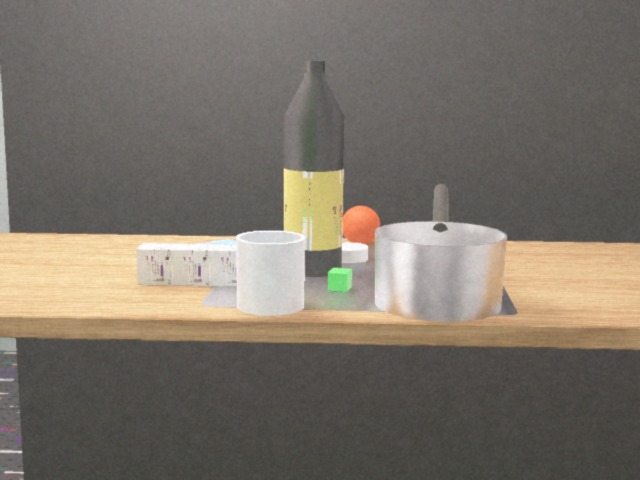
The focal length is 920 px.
How far from the bottle at <315, 171> is the ball at <360, 225>? In cm, please. Round it. Don't use digits. Twenty-five centimetres.
Distance of the pot at <439, 269> from the lens? In cm, please. Round it. Don't use digits. One hundred eleven centimetres.
Given the ball at <360, 225> and the point at <328, 187>, return the one farther from the camera. The ball at <360, 225>.
What distance separates the cylinder at <354, 253> from the point at <270, 238>? In cm, please. Round it. Don't use digits. Twenty-five centimetres.
What's farther from the viewpoint: the cylinder at <354, 253> or the point at <1, 391>? The point at <1, 391>.
What's the range from the camera to the bottle at <315, 171>? In cm, please. Round it. Don't use digits. One hundred thirty-one centimetres.
